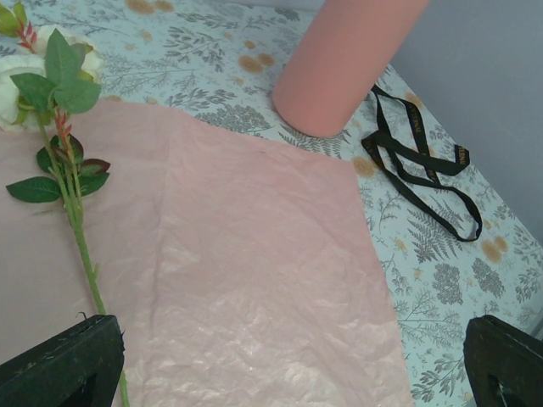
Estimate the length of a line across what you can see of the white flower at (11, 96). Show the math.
Physical size ≈ 6.9 cm
Edge pixels: (11, 55), (11, 131)
Size in the image = 131 - 55 = 76 px
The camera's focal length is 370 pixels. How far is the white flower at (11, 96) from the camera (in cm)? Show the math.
Depth = focal length * physical size / size in the image = 370 * 6.9 / 76 = 33.6 cm
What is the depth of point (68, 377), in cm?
7.4
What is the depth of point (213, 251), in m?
0.37
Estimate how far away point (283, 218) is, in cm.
43.7
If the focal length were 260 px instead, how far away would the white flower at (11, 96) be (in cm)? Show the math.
Depth = focal length * physical size / size in the image = 260 * 6.9 / 76 = 23.6 cm
